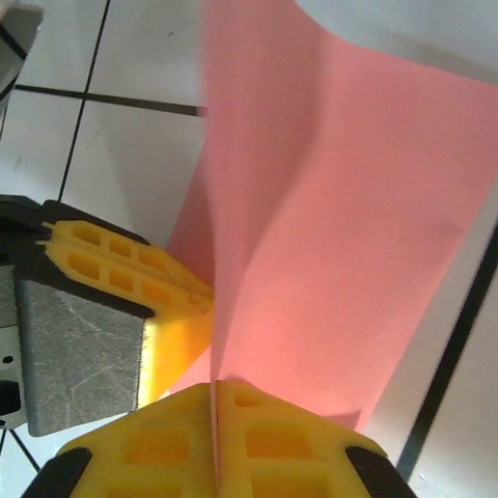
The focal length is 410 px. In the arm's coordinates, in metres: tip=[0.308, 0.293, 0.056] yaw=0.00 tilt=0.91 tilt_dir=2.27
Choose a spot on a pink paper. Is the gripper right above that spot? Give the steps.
Pink paper: at (348, 168)
Spot straight below the gripper: (305, 383)
Gap right in the picture ≈ 0.020 m
Gap up in the picture ≈ 0.062 m
Picture right, in the arm's axes = (cos(yaw), sin(yaw)) = (cos(0.00), sin(0.00)) = (1.000, 0.000)
Picture up, in the arm's axes = (-sin(yaw), cos(yaw)) = (0.000, 1.000)
Move = gap right × picture right + gap up × picture up = 0.020 × (1.000, 0.000) + 0.062 × (0.000, 1.000) = (0.020, 0.062) m
Target = tip + move = (0.308, 0.293) + (0.020, 0.062) = (0.328, 0.355) m
Length of the move = √(0.020² + 0.062²) = 0.065 m
Lined up (within 0.02 m)? 0.065 ≥ 0.02, so no
